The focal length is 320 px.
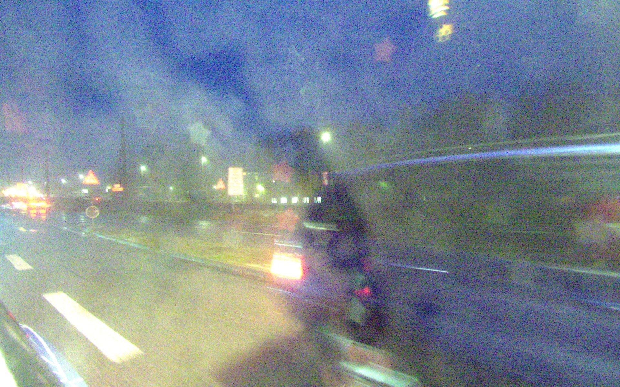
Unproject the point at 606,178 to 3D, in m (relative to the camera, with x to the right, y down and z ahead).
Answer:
(1.07, -0.05, 1.15)

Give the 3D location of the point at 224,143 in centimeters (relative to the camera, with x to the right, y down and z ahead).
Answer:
(-579, -341, 2301)

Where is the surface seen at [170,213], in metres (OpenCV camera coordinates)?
(-11.87, 1.81, 28.30)

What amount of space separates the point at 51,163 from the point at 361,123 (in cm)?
1966

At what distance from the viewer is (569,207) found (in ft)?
4.57

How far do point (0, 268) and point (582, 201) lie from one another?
1002 centimetres

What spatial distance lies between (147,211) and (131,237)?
75.1ft

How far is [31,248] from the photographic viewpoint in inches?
410

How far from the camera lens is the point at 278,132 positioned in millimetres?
68572

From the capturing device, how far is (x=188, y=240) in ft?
36.1

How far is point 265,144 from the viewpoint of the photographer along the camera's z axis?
70069 millimetres

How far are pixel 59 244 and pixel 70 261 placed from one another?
442 cm

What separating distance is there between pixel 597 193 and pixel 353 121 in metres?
1.41

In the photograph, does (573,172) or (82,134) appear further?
(82,134)

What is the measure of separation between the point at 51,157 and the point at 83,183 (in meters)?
1.83

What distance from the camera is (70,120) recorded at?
54.6 ft

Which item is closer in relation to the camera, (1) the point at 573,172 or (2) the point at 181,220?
(1) the point at 573,172

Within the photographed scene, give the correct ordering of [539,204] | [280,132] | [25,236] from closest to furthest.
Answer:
[539,204] → [25,236] → [280,132]

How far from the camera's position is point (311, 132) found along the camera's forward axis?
188 ft

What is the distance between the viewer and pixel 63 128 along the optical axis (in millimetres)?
16552

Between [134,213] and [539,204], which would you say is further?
[134,213]

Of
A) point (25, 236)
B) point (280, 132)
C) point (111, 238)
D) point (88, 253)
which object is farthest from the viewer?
point (280, 132)

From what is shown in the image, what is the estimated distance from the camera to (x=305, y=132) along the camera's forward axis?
2259 inches
